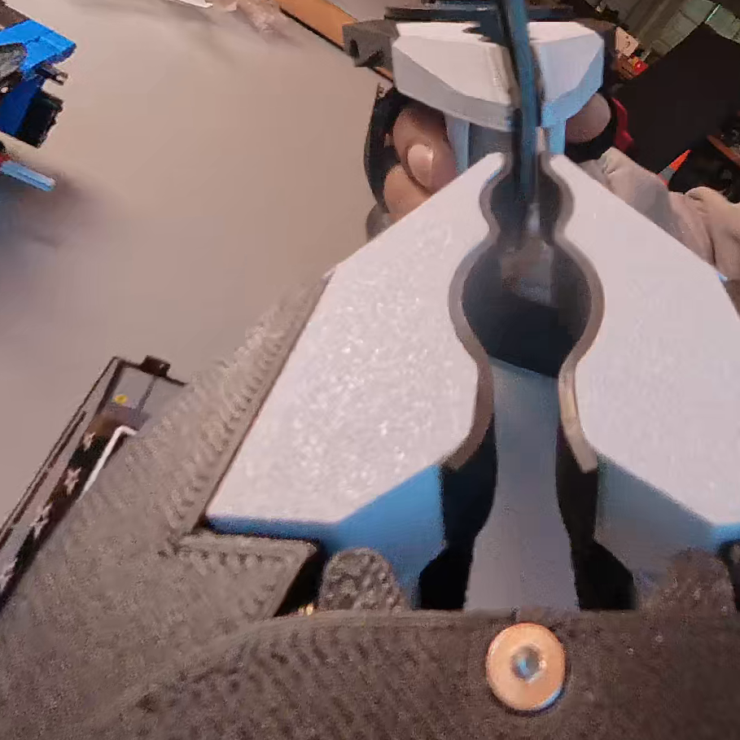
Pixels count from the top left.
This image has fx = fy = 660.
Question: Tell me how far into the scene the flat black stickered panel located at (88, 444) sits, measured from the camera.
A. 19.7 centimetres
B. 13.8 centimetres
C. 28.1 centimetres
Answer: A

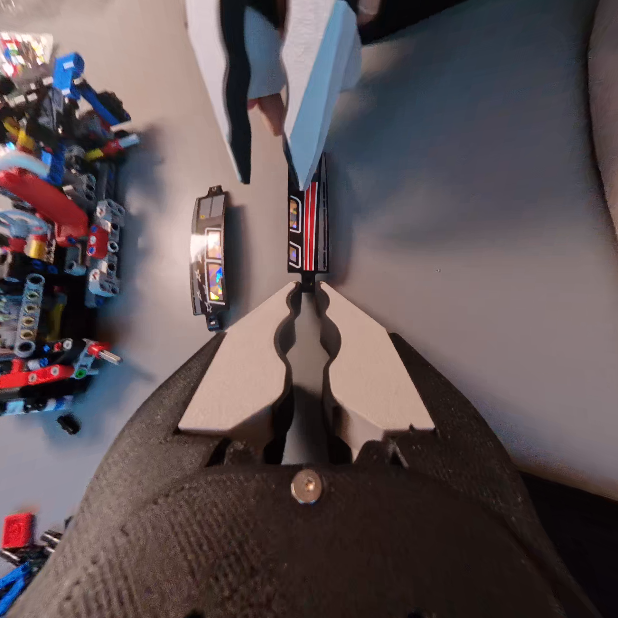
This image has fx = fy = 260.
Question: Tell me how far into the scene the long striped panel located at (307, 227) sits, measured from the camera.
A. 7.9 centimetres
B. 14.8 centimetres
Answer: B

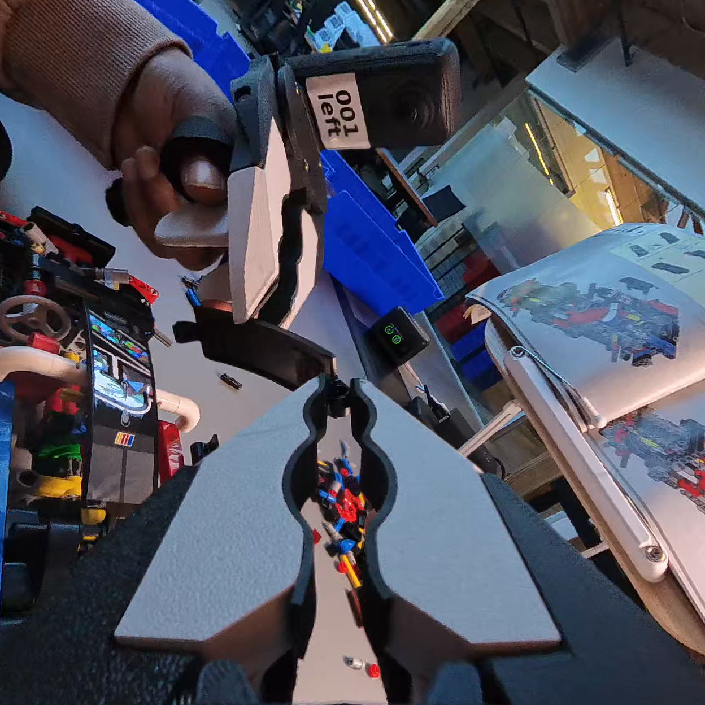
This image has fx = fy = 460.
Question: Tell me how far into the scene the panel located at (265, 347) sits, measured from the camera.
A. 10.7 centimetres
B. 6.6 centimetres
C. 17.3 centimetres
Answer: C

